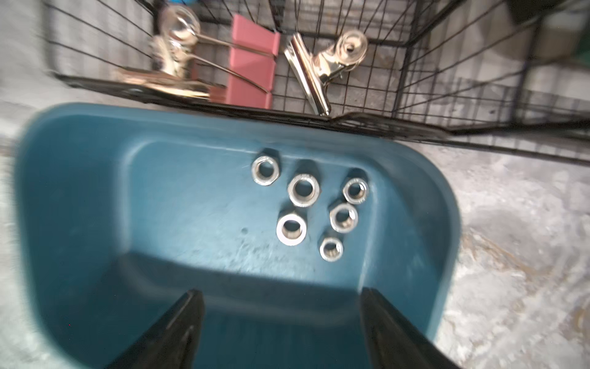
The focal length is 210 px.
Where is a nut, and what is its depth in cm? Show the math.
Position in the image: (345, 226)
Opposite edges: (331, 224), (356, 211)
Span in the image = √((356 - 331)² + (224 - 211)²) = 28 px
Actual span ≈ 2.3 cm
Depth = focal length · actual span / span in the image = 210 · 2.3 / 28 = 17.2 cm
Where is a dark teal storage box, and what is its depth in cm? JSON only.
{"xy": [148, 217], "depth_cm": 18.9}
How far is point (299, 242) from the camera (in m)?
0.169
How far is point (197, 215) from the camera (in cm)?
18.5
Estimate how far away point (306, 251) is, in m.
0.183
